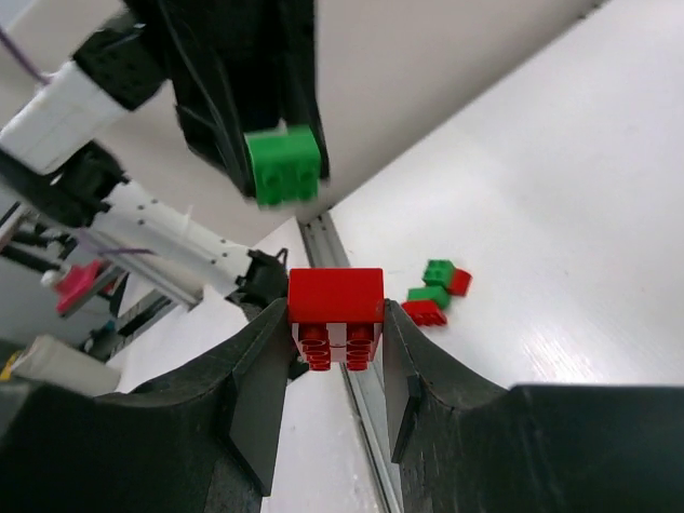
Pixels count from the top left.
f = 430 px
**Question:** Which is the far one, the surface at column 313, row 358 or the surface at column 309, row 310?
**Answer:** the surface at column 313, row 358

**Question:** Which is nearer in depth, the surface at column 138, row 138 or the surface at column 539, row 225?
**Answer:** the surface at column 539, row 225

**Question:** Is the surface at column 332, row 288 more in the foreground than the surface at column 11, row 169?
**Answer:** yes

